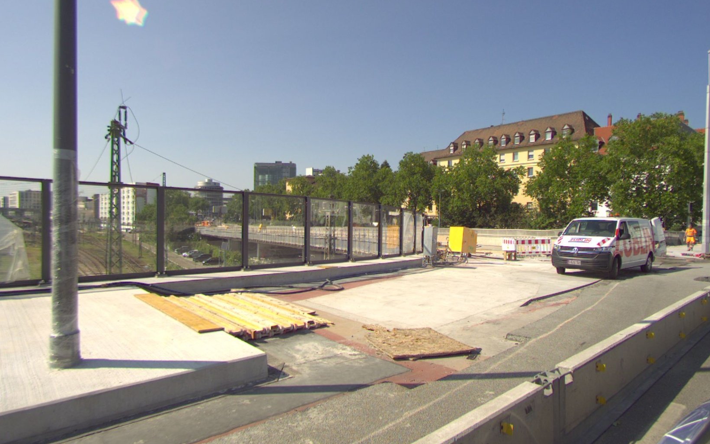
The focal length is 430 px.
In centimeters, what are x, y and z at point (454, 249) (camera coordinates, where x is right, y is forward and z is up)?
(423, 1856, -112)

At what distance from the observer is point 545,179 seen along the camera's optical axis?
65879 mm

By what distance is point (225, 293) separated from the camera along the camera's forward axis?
27.9ft

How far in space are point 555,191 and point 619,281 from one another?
54.3 m

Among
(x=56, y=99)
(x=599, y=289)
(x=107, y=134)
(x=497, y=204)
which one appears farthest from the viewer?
(x=497, y=204)

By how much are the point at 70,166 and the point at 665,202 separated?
217 ft

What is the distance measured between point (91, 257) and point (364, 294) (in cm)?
538

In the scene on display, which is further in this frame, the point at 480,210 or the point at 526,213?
the point at 480,210

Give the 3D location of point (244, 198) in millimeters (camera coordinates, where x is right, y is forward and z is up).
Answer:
(-2620, 10058, 536)

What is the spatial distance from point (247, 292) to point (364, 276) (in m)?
4.04

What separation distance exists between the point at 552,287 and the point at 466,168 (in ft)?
219

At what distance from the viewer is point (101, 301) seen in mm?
6268

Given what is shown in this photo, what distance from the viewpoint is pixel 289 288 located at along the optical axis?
371 inches

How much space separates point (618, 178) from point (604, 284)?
53.7 m

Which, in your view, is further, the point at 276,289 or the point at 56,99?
the point at 276,289

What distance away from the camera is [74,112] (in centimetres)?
378

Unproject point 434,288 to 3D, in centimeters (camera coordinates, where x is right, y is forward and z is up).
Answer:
(188, 1025, -152)

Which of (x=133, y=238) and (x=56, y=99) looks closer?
(x=56, y=99)

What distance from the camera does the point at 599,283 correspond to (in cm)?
1266

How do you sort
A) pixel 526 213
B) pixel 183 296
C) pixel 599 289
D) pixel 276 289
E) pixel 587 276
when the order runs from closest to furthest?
pixel 183 296, pixel 276 289, pixel 599 289, pixel 587 276, pixel 526 213

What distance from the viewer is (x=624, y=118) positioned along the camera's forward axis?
59205mm

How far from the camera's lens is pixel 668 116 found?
57829mm

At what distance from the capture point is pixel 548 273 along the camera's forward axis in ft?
48.1
